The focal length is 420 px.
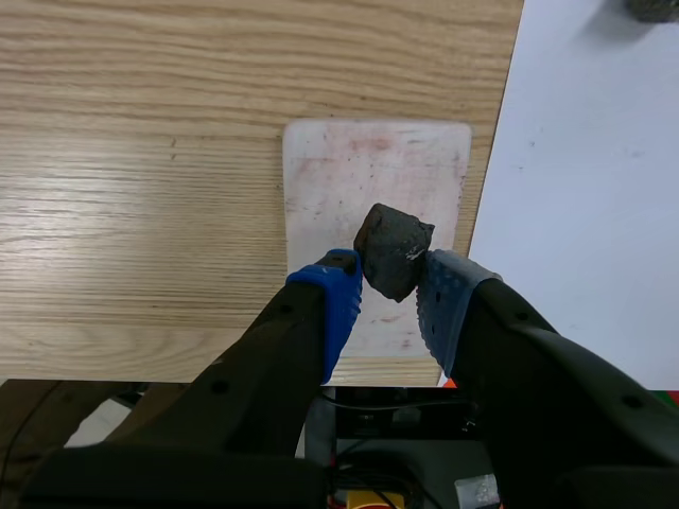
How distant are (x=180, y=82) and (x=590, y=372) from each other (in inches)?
5.40

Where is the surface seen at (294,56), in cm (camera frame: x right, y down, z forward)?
(-1.5, -6.4, 13.0)

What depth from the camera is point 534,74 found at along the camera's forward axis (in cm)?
13.4

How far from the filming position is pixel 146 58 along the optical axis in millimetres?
128

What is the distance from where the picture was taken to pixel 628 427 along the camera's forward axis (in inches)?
2.59

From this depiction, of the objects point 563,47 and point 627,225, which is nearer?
point 563,47

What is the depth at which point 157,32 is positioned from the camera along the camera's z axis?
0.125 metres

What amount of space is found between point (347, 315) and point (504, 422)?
0.055 metres

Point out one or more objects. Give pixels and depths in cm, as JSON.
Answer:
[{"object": "dark grey mineral", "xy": [394, 249], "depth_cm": 13.2}, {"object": "pale streak plate", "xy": [373, 197], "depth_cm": 14.2}]

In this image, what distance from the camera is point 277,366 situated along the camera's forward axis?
0.279 ft

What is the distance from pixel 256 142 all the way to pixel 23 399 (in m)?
0.698

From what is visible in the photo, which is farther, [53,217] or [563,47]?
[53,217]

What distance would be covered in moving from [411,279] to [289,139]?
6.0cm

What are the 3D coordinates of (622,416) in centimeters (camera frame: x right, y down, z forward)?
(4.6, 2.6, 6.8)

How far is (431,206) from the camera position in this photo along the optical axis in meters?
0.144

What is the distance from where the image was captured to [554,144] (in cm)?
14.7

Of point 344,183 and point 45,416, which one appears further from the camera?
point 45,416

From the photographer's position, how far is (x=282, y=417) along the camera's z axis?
0.298 feet
